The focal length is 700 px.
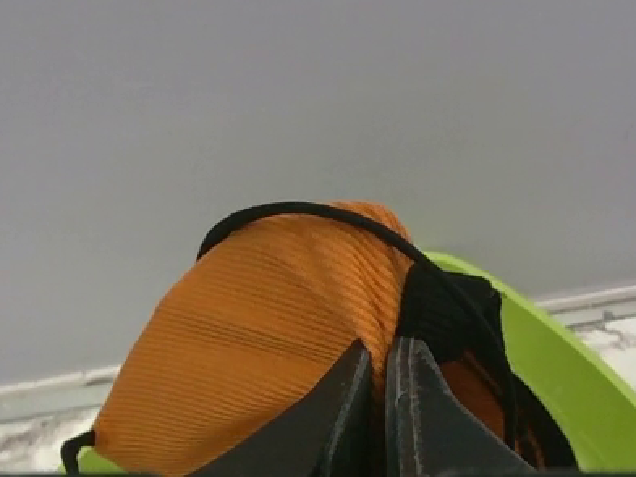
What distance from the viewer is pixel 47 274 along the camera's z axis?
55.4 centimetres

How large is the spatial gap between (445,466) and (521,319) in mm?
450

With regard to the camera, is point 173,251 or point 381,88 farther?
point 173,251

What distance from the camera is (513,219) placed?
55.1 centimetres

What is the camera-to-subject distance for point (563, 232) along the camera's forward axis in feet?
1.853

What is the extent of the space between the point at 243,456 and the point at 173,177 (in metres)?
0.430

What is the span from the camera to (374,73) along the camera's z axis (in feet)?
1.485

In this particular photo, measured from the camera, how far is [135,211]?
20.35 inches

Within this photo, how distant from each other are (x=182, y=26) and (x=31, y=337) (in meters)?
0.307

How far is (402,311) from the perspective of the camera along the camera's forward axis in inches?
5.91

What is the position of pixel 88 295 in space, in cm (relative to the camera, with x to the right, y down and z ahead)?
(-17.5, 4.5, 57.1)

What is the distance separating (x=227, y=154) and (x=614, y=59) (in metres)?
0.269

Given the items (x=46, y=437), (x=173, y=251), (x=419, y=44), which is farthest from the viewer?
(x=46, y=437)

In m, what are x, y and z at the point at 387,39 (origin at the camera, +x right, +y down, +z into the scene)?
(0.044, -0.123, 0.438)

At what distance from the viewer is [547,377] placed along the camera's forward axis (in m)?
0.494

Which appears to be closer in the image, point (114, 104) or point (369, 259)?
point (369, 259)

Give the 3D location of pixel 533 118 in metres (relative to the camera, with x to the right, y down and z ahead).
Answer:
(0.153, -0.085, 0.484)

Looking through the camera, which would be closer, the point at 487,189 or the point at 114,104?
the point at 114,104

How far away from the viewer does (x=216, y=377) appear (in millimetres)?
154

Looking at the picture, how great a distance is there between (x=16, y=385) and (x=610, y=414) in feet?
1.591

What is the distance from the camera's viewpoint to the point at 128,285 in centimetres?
56.7

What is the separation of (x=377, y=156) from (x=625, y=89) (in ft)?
0.594

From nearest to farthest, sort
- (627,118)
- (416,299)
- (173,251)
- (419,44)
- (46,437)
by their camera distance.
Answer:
(416,299) → (419,44) → (627,118) → (173,251) → (46,437)
